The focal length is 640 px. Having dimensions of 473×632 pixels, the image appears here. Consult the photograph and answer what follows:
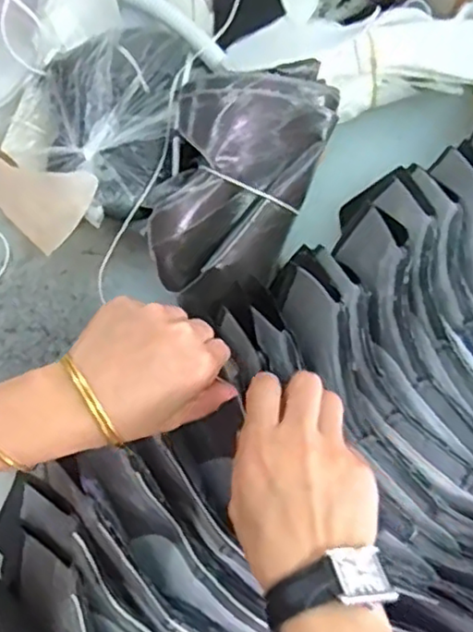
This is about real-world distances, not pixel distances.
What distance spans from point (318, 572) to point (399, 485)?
0.399 feet

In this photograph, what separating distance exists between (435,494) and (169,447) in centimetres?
16.6

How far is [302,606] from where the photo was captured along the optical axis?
297 millimetres

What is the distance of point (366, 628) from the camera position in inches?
11.49

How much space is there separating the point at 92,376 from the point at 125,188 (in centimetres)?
17.3

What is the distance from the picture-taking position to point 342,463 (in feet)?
1.088

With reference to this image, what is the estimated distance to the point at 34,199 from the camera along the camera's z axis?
0.460 m

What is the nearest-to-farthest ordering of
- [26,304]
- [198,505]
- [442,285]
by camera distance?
1. [198,505]
2. [442,285]
3. [26,304]

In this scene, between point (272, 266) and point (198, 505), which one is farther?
point (272, 266)

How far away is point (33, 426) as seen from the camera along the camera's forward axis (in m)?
0.324

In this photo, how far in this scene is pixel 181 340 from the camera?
13.78 inches

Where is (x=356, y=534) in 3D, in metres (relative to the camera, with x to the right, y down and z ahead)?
(0.060, 0.109, 0.322)

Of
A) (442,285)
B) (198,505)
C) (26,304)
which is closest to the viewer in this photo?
(198,505)

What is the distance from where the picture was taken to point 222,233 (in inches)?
18.16

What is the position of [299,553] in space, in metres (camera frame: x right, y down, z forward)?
(0.031, 0.116, 0.313)

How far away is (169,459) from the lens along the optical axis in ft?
1.283

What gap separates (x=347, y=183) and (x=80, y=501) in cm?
30.9

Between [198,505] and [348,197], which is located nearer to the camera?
[198,505]

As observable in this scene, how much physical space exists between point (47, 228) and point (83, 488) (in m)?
0.188

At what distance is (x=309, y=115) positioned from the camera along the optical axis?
444 mm

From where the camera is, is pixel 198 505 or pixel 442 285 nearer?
pixel 198 505

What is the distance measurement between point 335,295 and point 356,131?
0.157 metres

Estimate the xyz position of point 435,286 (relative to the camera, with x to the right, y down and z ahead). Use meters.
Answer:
(0.130, -0.019, 0.430)
